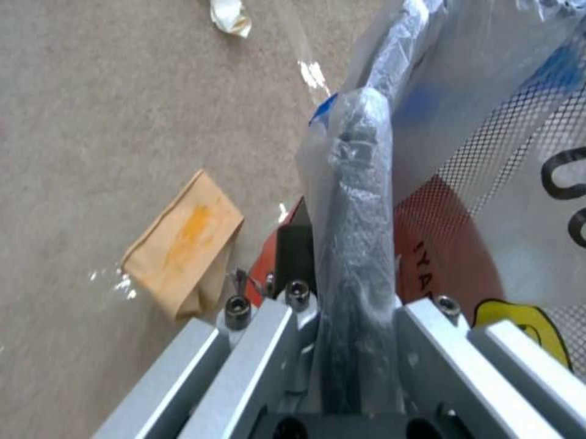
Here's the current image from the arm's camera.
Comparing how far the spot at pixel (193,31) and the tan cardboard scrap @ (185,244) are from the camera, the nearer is the tan cardboard scrap @ (185,244).
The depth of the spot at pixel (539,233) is 0.177 m.
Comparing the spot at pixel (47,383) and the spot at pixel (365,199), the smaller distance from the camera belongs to the spot at pixel (365,199).
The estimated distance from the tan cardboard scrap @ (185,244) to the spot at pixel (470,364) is 0.331 m.
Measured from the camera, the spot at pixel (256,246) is 0.463 m away.
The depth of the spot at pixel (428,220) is 0.209 m.
